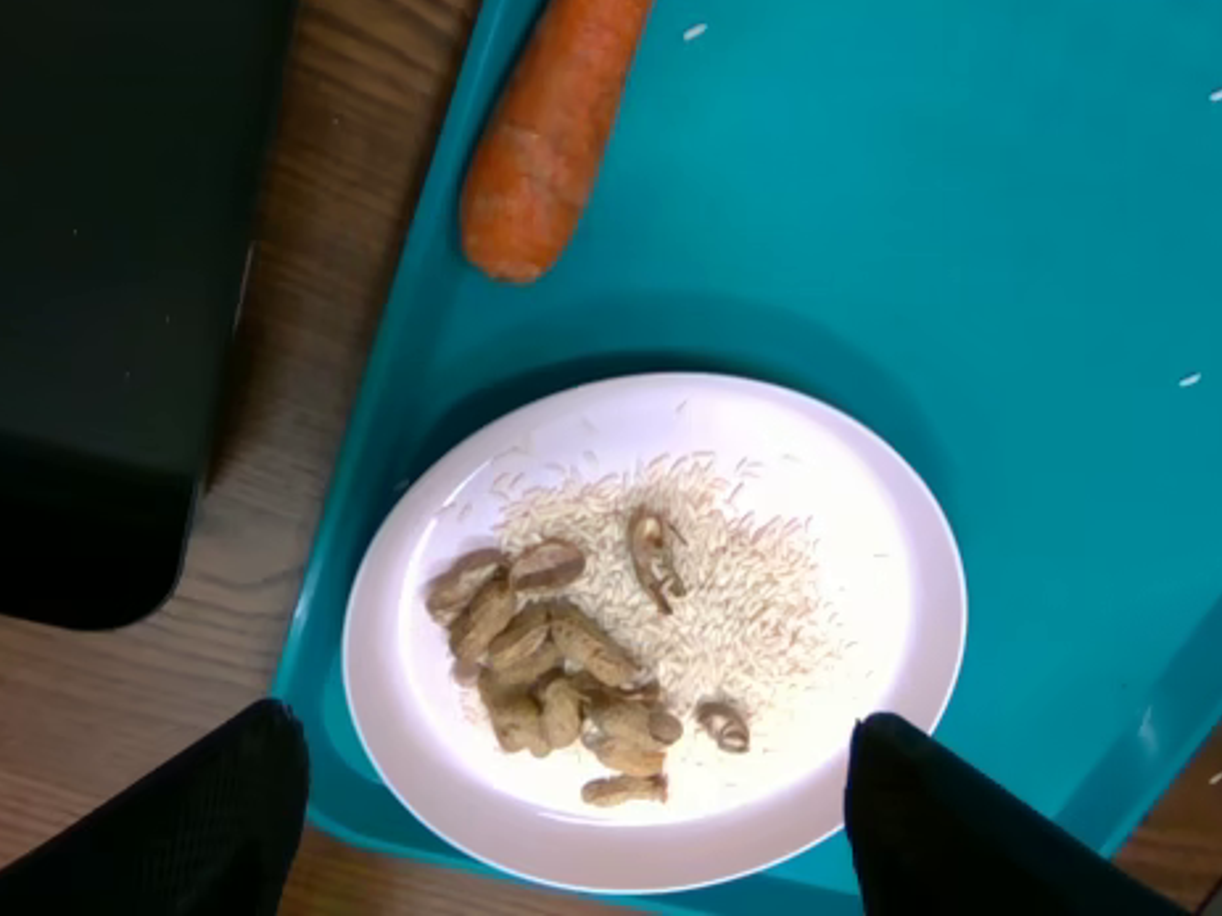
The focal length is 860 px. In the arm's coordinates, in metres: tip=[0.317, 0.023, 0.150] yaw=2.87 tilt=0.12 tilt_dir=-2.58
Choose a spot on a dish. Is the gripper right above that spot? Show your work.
Dish: pixel (621, 426)
Where the gripper would land: (535, 368)
Gap right in the image ≈ 0.023 m
Gap up in the image ≈ -0.016 m
Image right, in the arm's axes = (cos(yaw), sin(yaw)) = (cos(2.87), sin(2.87)) = (-0.963, 0.268)
Image up, in the arm's axes = (-sin(yaw), cos(yaw)) = (-0.268, -0.963)
Move = gap right × image right + gap up × image up = 0.023 × (-0.963, 0.268) + (-0.016) × (-0.268, -0.963) = (-0.018, 0.022) m
Goal = tip + move = (0.317, 0.023) + (-0.018, 0.022) = (0.299, 0.045) m
Length of the move = √((-0.018)² + 0.022²) = 0.028 m
Lined up (within 0.02 m)? 0.028 ≥ 0.02, so no
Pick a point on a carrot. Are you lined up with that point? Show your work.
Carrot: pixel (534, 172)
Where the gripper would land: (535, 368)
Gap right in the image ≈ 0.000 m
Gap up in the image ≈ 0.053 m
Image right, in the arm's axes = (cos(yaw), sin(yaw)) = (cos(2.87), sin(2.87)) = (-0.963, 0.268)
Image up, in the arm's axes = (-sin(yaw), cos(yaw)) = (-0.268, -0.963)
Move = gap right × image right + gap up × image up = 0.000 × (-0.963, 0.268) + 0.053 × (-0.268, -0.963) = (-0.014, -0.051) m
Goal = tip + move = (0.317, 0.023) + (-0.014, -0.051) = (0.303, -0.028) m
Length of the move = √((-0.014)² + (-0.051)²) = 0.053 m
Lined up (within 0.02 m)? 0.053 ≥ 0.02, so no
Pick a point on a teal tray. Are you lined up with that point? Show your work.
Teal tray: pixel (943, 217)
Where the gripper would land: (535, 368)
Gap right in the image ≈ 0.109 m
Gap up in the image ≈ 0.040 m
Image right, in the arm's axes = (cos(yaw), sin(yaw)) = (cos(2.87), sin(2.87)) = (-0.963, 0.268)
Image up, in the arm's axes = (-sin(yaw), cos(yaw)) = (-0.268, -0.963)
Move = gap right × image right + gap up × image up = 0.109 × (-0.963, 0.268) + 0.040 × (-0.268, -0.963) = (-0.116, -0.009) m
Goal = tip + move = (0.317, 0.023) + (-0.116, -0.009) = (0.201, 0.014) m
Length of the move = √((-0.116)² + (-0.009)²) = 0.116 m
Lined up (within 0.02 m)? 0.116 ≥ 0.02, so no
